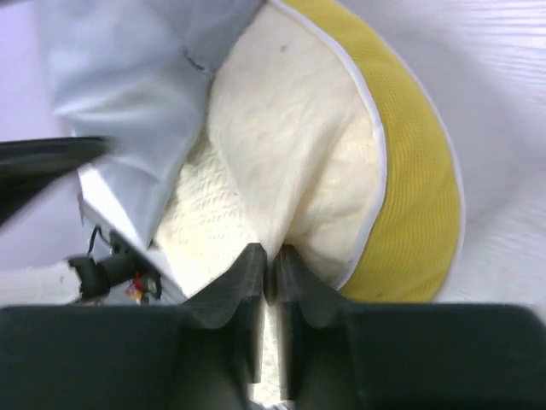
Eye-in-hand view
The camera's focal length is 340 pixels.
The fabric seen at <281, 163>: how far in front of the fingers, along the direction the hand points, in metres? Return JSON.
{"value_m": 0.018}

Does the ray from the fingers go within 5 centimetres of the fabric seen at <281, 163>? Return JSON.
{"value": true}

